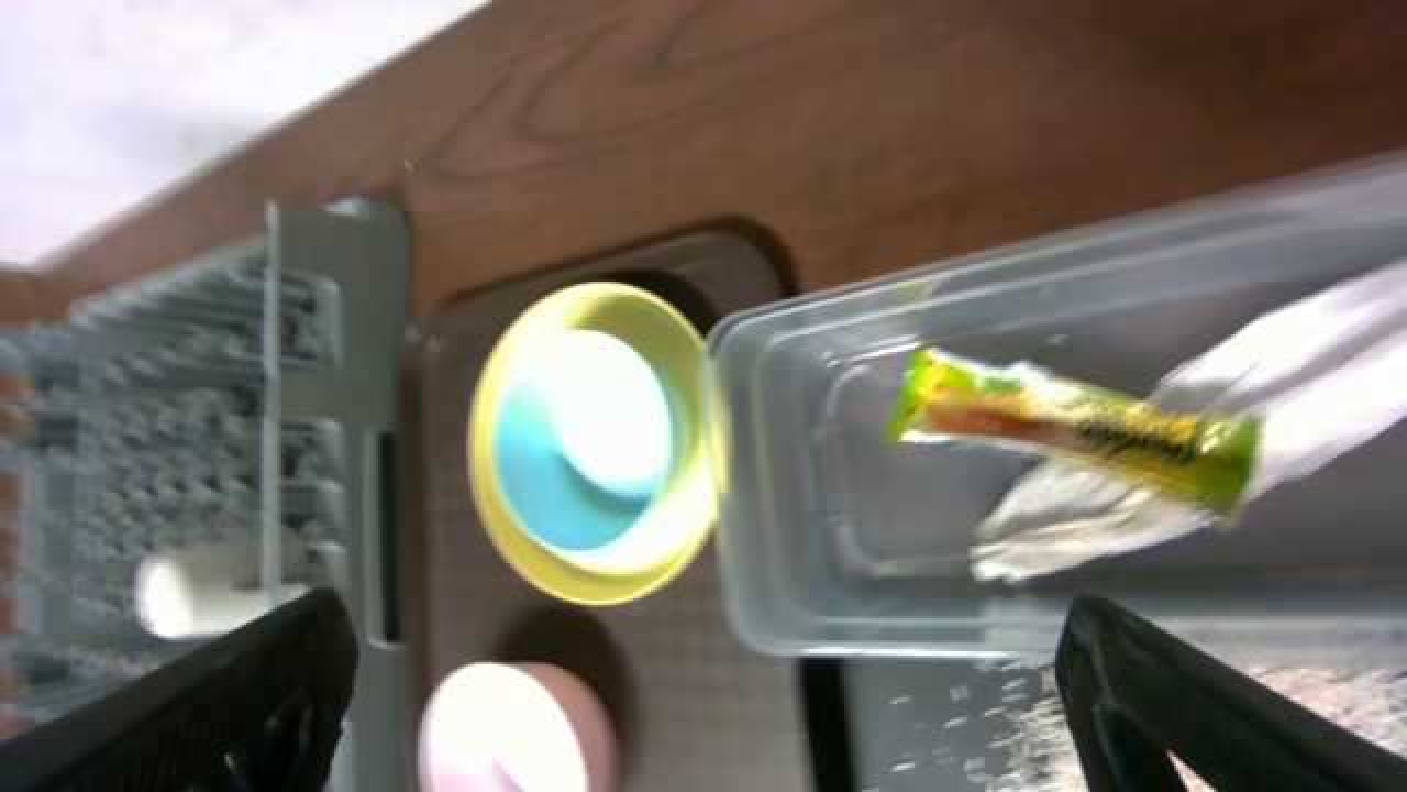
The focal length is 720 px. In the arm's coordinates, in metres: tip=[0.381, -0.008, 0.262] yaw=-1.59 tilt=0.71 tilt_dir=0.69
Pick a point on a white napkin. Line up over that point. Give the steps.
White napkin: pixel (1306, 370)
Where the gripper would land: (980, 516)
Error right in the image ≈ 0.116 m
Error up in the image ≈ 0.058 m
Image right, in the arm's axes = (cos(yaw), sin(yaw)) = (cos(-1.59), sin(-1.59)) = (-0.019, -1.000)
Image up, in the arm's axes = (-sin(yaw), cos(yaw)) = (1.000, -0.019)
Move = error right · image right + error up · image up = 0.116 · (-0.019, -1.000) + 0.058 · (1.000, -0.019) = (0.056, -0.117) m
Target = tip + move = (0.381, -0.008) + (0.056, -0.117) = (0.437, -0.125) m
Distance to move = √(0.056² + (-0.117)²) = 0.130 m
Already lined up (within 0.02 m)? 0.130 ≥ 0.02, so no
